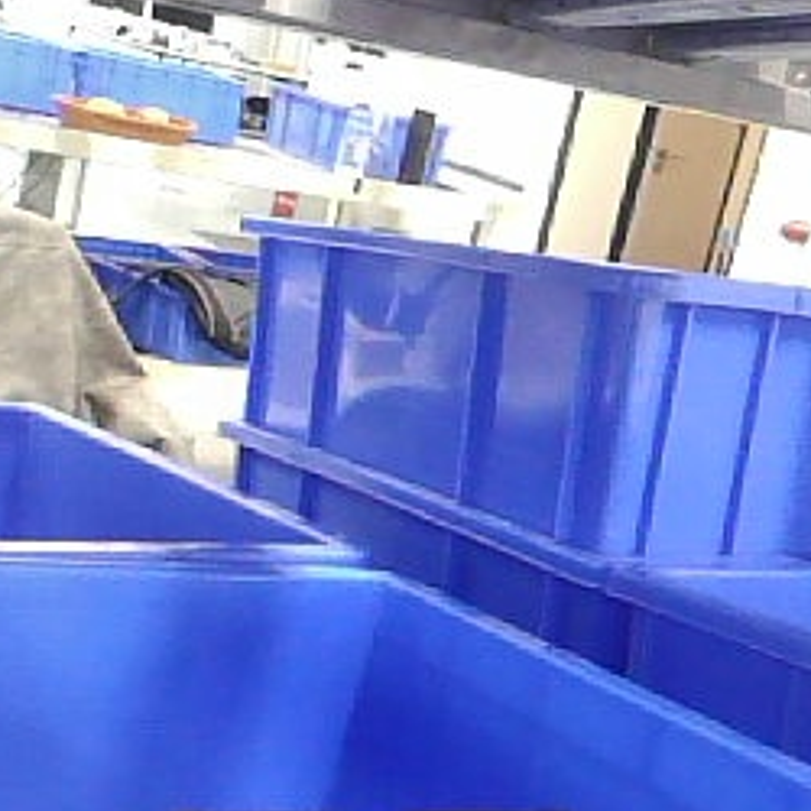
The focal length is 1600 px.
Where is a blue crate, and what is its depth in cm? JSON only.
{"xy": [643, 416], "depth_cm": 84.0}
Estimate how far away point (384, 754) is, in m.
0.707
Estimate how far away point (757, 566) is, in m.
0.874
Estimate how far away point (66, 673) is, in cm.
66.2
